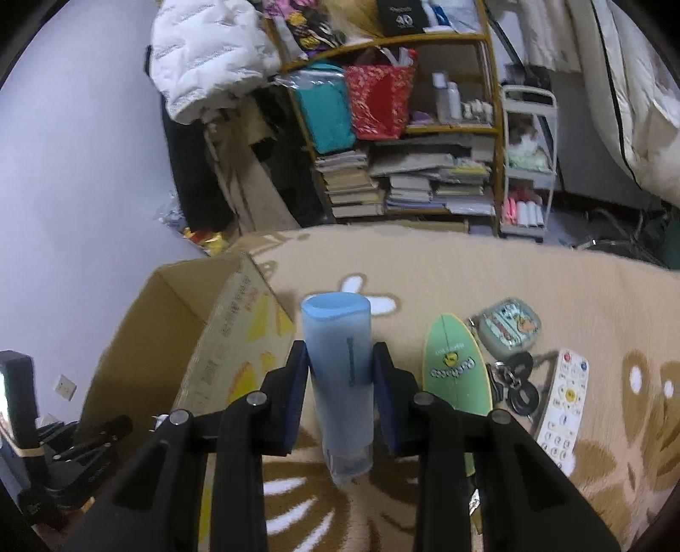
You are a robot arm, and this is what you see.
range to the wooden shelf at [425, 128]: 71.3 cm
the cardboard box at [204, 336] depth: 15.1 cm
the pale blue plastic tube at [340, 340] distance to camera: 10.1 cm
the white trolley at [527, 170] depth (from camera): 63.3 cm
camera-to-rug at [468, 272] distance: 27.7 cm
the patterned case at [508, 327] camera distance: 19.4 cm
